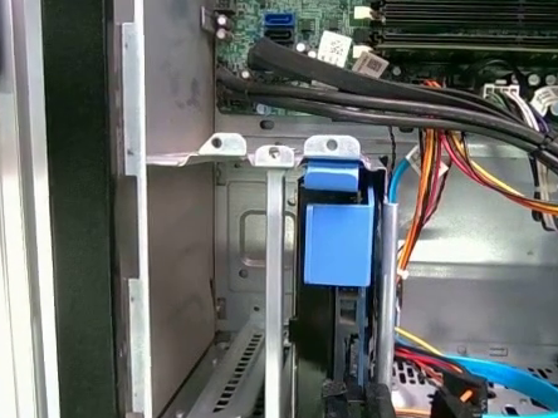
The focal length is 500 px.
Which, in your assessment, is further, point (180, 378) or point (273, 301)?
point (180, 378)

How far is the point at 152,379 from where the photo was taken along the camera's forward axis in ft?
0.692

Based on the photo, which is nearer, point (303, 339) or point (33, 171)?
point (303, 339)

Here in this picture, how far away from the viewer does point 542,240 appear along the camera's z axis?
11.58 inches

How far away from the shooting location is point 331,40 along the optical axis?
21.6 centimetres

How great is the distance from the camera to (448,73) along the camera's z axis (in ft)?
0.864

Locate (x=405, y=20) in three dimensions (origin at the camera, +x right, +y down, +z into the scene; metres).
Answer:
(0.069, -0.103, 0.265)

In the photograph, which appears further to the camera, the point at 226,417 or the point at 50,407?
the point at 50,407

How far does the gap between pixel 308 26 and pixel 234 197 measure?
113 mm

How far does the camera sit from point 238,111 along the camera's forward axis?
29.5cm

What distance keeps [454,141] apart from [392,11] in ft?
0.293

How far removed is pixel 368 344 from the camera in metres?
0.169

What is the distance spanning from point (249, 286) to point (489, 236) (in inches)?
6.10

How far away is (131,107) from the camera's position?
150 mm

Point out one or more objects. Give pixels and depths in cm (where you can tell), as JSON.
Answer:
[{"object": "looped blue data cable", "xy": [515, 397]}, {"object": "disk", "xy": [336, 240], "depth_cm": 15.6}, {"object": "drive cage", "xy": [251, 309], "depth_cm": 32.5}]

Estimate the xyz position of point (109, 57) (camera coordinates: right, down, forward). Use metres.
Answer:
(-0.047, -0.043, 0.144)

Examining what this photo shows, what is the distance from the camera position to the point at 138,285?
0.517 ft

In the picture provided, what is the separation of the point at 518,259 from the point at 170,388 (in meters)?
0.215
